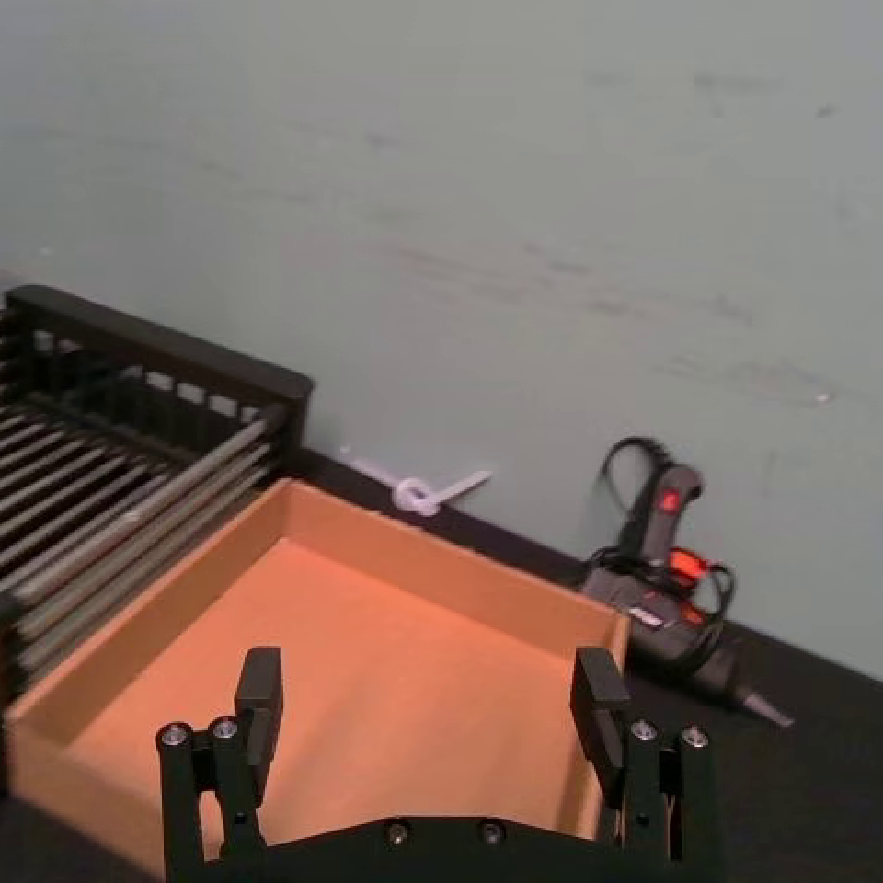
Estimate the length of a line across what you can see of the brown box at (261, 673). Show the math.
Actual size ≈ 25.7 cm
Edge pixels: (25, 694), (626, 643)
Apparent size = √((626 - 25)² + (694 - 643)²) = 603 px
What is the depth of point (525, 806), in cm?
30.1
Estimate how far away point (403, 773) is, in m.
0.30
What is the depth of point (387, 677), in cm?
35.0
